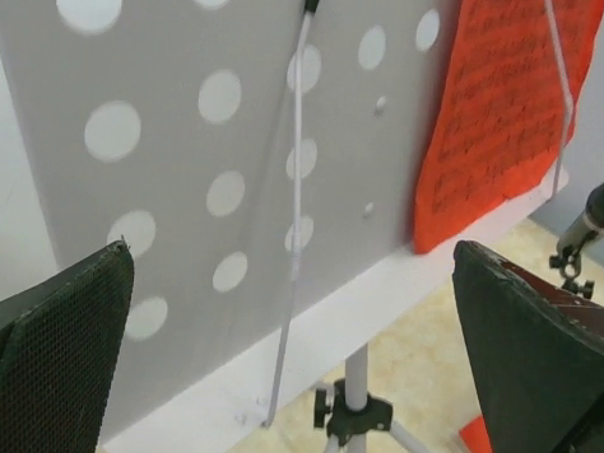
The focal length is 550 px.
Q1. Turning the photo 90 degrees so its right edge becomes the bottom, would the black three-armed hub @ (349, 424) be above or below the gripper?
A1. Below

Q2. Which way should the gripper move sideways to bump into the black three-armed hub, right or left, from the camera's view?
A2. Right

